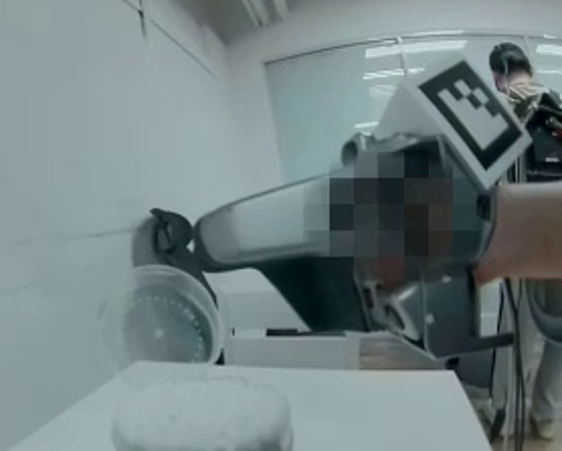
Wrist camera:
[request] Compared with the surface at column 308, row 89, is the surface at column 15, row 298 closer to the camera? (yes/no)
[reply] Yes.
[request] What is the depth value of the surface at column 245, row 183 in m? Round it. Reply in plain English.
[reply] 2.5 m or so.
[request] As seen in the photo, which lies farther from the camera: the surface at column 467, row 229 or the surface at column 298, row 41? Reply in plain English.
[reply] The surface at column 298, row 41 is the more distant one.
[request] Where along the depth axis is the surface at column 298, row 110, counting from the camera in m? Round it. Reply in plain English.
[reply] Approximately 2.7 m.
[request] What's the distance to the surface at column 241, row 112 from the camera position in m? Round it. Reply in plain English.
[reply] About 2.7 m.
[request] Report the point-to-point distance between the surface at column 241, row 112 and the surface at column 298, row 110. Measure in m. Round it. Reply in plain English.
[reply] Around 0.5 m, point to point.
